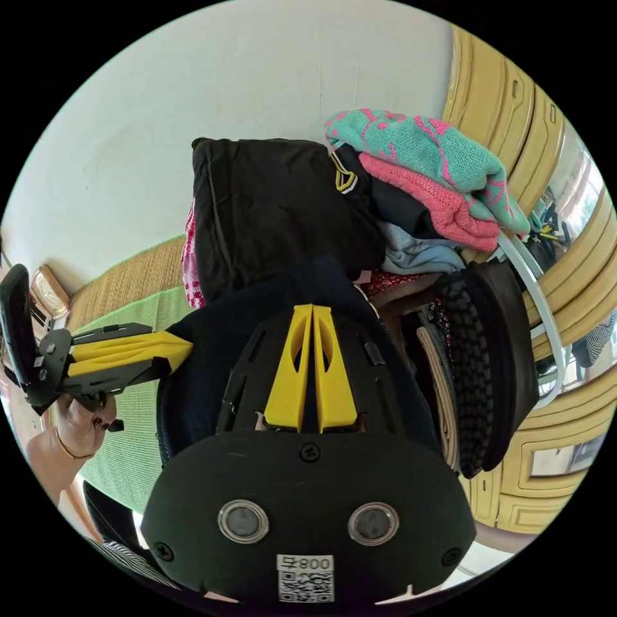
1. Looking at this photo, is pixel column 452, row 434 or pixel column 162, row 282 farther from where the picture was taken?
Pixel column 162, row 282, it's more distant.
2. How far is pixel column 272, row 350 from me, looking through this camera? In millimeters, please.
85 millimetres, roughly.
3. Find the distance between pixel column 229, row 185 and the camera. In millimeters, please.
205 millimetres.
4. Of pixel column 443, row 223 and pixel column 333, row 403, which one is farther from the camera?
That would be pixel column 443, row 223.
